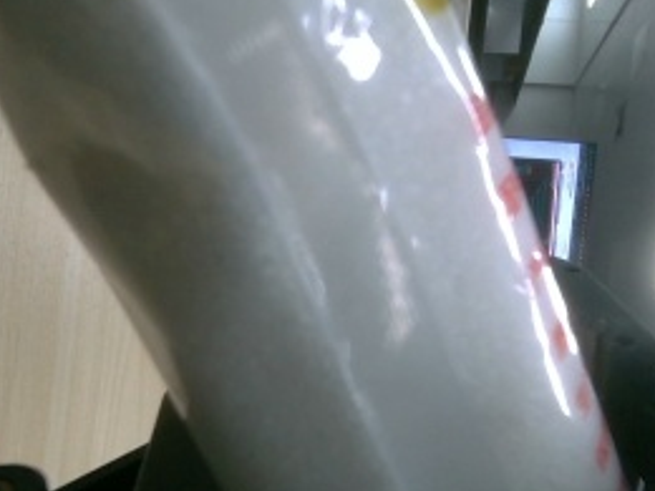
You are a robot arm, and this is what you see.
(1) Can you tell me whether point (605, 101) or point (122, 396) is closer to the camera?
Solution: point (122, 396)
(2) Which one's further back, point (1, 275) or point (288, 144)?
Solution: point (1, 275)
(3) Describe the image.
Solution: A shiny, whitish plastic-like package with red marks along one edge fills most of the view, with a light wood-look surface at left and a lit screen in the background.
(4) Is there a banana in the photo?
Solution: No, there is no banana in view.
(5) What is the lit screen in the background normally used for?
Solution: Displaying computer content
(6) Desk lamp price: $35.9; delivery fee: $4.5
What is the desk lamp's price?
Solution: The desk lamp costs $35.9.
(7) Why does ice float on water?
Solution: Ice floats because it is less dense than liquid water.
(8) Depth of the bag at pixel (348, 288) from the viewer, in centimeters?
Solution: 5.2
